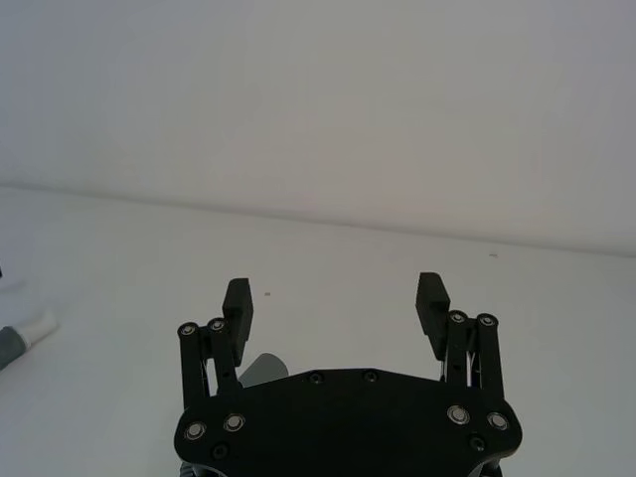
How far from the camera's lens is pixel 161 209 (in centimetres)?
58.1

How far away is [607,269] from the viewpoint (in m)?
0.498

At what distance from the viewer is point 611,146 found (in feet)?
1.516

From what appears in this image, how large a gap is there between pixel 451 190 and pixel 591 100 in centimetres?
18.0

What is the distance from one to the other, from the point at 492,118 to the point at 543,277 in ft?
0.671

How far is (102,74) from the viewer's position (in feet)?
1.631

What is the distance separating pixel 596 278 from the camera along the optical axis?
481 millimetres

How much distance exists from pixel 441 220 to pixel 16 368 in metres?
0.503

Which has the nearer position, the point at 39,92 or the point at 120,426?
the point at 120,426

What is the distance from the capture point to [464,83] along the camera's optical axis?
17.51 inches

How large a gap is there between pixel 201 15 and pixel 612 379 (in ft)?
1.865

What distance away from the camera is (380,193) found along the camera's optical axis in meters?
0.533

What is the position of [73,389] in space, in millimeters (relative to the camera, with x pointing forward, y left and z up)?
(332, 212, -129)

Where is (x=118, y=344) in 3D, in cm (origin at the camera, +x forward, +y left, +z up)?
(37.3, 19.4, -10.2)

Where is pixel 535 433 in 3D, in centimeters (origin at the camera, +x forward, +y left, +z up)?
(31.1, -17.3, -15.7)

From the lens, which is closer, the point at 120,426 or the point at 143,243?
the point at 120,426

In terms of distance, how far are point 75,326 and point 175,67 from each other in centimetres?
32.1

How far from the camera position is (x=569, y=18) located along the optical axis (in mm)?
399

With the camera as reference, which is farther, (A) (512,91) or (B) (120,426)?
(A) (512,91)

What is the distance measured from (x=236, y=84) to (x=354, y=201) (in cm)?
21.5

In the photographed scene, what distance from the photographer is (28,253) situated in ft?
1.577
